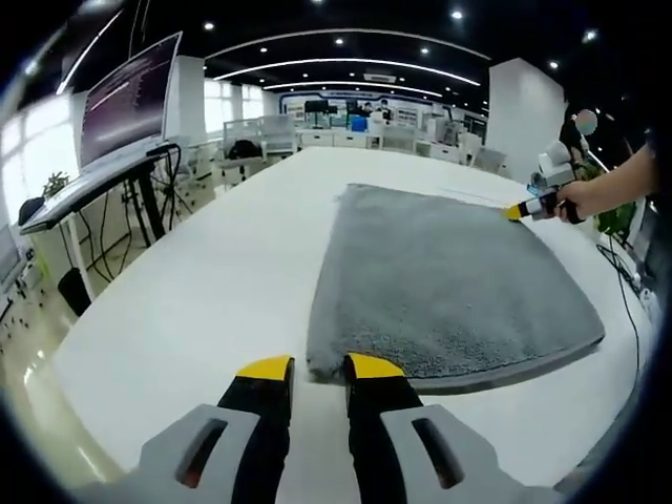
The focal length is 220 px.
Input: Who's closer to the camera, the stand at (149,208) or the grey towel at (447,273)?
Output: grey towel
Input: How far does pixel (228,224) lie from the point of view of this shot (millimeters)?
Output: 285
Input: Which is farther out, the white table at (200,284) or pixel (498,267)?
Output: pixel (498,267)
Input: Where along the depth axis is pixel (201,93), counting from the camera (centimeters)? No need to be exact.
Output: 294
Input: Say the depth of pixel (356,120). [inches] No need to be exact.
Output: 117
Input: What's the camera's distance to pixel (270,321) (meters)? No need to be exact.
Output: 0.15
